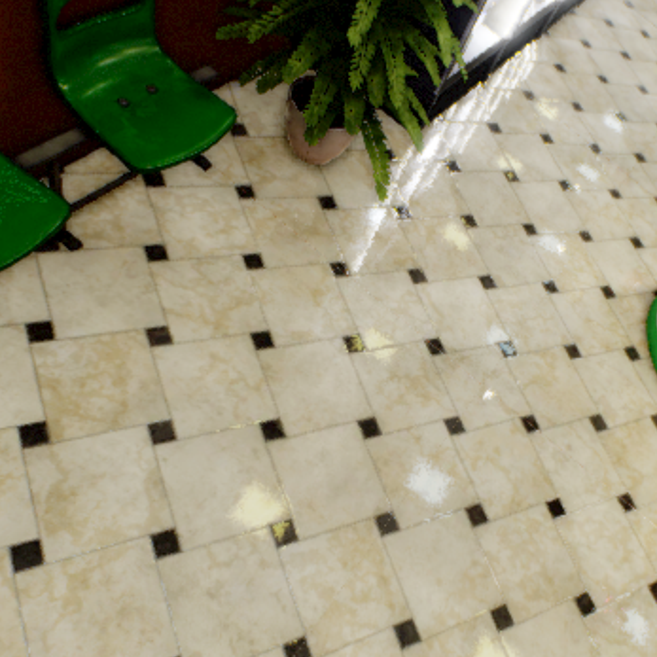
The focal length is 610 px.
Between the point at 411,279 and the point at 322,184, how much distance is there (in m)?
0.73

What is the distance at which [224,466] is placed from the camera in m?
2.41

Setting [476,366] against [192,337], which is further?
[476,366]

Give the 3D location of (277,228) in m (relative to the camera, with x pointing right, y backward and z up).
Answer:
(-0.25, -3.19, 0.49)

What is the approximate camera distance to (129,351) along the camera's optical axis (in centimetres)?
258

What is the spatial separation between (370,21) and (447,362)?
1.52 metres

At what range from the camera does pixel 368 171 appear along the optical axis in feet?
11.9

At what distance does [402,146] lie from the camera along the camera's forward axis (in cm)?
385

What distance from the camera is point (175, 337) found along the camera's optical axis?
2671 mm

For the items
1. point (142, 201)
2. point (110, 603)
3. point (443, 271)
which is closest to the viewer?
point (110, 603)

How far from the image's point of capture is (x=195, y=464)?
2381mm

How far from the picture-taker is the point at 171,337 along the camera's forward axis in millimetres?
2666

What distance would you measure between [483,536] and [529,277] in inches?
65.4

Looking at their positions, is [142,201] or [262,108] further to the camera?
[262,108]

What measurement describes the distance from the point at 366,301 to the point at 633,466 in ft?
5.41

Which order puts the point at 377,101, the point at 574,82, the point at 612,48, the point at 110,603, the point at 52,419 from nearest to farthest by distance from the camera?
the point at 110,603, the point at 52,419, the point at 377,101, the point at 574,82, the point at 612,48

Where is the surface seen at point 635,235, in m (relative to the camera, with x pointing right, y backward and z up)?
(2.12, -4.12, 0.62)

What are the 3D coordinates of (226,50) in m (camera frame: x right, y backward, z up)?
(-0.52, -3.46, 1.44)

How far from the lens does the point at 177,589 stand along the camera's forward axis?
6.91 feet

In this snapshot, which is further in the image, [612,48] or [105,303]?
[612,48]

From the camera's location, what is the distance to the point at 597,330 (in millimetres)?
3495

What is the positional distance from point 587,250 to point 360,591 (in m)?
2.70

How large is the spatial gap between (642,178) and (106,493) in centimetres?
428
